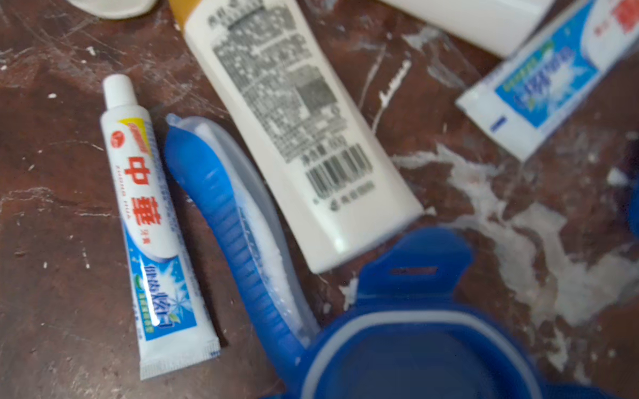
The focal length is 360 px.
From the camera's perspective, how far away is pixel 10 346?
121 millimetres

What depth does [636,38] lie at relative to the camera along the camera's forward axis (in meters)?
0.16

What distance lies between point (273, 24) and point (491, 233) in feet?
0.33

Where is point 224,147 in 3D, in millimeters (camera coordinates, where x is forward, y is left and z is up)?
(130, 35, 18)

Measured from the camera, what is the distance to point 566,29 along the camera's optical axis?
5.75 inches

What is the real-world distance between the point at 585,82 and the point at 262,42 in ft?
0.35

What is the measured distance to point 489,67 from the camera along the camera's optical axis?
0.15 meters

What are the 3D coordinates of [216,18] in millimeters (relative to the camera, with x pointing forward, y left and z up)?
(131, 38, 61)

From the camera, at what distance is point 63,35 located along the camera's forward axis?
0.500ft

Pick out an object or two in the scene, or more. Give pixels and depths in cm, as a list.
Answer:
- toothpaste tube [153, 235]: 11.9 cm
- blue toothbrush [231, 218]: 12.4 cm

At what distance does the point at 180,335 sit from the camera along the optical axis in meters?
0.12

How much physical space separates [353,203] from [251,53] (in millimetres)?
60

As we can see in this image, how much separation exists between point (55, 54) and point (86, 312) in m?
0.11

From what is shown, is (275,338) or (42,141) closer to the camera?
(275,338)

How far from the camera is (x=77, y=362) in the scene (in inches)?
4.79

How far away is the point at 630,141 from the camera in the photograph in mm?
151

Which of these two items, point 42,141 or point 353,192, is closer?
point 353,192
